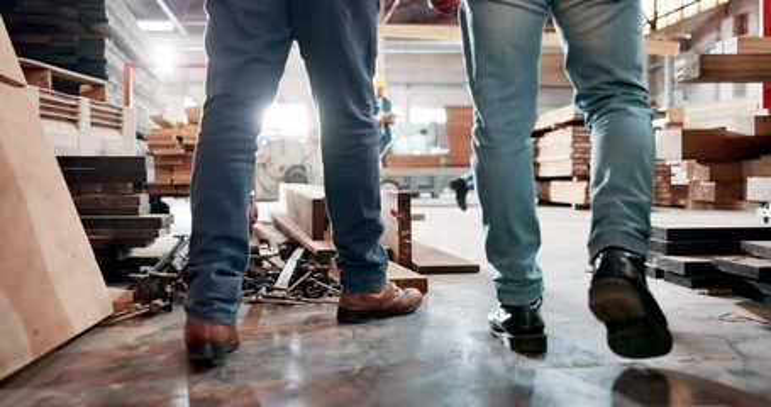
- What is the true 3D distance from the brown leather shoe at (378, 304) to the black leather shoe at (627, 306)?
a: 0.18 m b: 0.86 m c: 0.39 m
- b
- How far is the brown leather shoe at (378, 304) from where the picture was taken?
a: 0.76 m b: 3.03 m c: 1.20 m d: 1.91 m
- b
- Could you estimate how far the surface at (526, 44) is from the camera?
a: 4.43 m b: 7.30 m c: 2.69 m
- c
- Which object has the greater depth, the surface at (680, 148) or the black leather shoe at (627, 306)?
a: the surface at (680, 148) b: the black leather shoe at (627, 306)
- a
